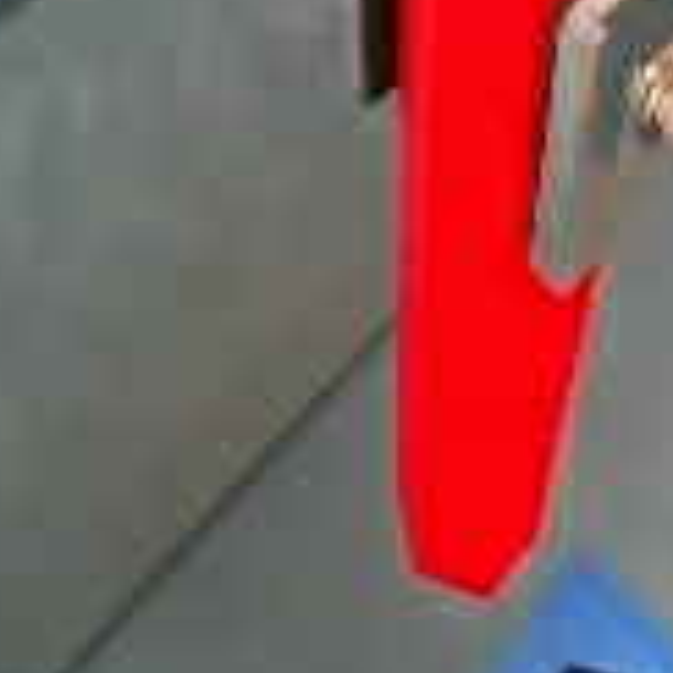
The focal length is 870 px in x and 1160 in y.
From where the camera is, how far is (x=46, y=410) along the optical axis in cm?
42.5

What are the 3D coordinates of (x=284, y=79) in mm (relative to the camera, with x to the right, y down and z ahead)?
(-28, -106, 477)

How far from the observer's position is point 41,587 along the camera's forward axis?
16.70 inches

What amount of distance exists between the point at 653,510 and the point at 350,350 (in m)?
0.180

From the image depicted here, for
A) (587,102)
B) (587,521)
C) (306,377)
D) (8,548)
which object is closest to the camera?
(587,102)

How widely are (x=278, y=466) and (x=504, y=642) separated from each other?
0.141m

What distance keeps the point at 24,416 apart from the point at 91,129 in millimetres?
108

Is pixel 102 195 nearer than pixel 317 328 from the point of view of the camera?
Yes

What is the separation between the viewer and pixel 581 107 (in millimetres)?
124

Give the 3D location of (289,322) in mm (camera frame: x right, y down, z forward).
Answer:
(-25, -6, 482)

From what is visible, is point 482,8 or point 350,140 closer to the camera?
point 482,8

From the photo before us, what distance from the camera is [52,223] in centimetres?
42.5

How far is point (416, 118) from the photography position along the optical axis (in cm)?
15.7

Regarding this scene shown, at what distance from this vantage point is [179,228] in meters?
0.452

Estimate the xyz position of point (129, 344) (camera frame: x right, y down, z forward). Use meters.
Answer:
(-0.102, 0.003, 0.442)

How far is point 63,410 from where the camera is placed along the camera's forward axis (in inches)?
16.84

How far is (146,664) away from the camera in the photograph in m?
0.433

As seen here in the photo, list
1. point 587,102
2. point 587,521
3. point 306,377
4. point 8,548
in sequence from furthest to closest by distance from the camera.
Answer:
1. point 306,377
2. point 587,521
3. point 8,548
4. point 587,102

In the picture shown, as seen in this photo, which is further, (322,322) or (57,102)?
(322,322)

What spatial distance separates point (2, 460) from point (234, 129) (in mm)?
168

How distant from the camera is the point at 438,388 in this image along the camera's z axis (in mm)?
198

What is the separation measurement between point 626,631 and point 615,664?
0.042 feet

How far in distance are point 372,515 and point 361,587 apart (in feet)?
0.102
